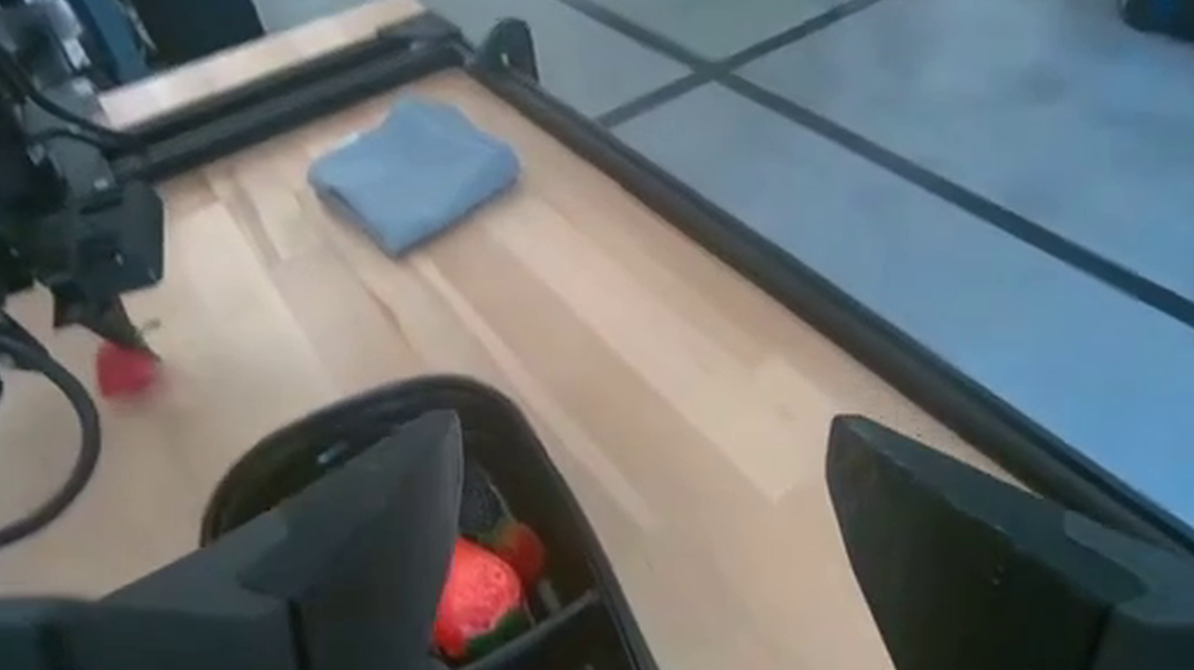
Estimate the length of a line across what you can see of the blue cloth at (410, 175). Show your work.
Physical size ≈ 12.1 cm
Edge pixels: (351, 218), (476, 127)
Apparent size = √((476 - 351)² + (218 - 127)²) = 155 px
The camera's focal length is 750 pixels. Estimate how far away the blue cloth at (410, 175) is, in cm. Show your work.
Distance = focal length · physical size / apparent size = 750 · 12.1 / 155 = 58.5 cm
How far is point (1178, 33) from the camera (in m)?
2.339
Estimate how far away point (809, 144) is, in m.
2.100
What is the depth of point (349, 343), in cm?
46.8
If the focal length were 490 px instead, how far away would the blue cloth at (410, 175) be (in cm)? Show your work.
Distance = focal length · physical size / apparent size = 490 · 12.1 / 155 = 38.3 cm
